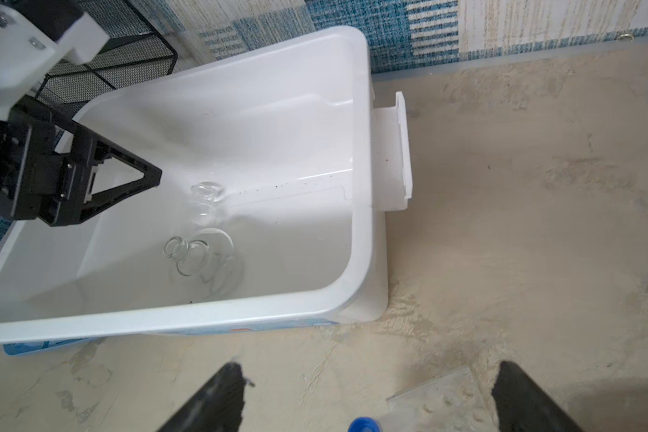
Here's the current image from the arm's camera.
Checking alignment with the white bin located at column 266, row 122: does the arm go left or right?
Left, I think.
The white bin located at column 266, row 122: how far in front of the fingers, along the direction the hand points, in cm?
Looks like 30.2cm.
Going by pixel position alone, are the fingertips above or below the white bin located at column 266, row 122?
The fingertips appear below the white bin located at column 266, row 122 in the picture.
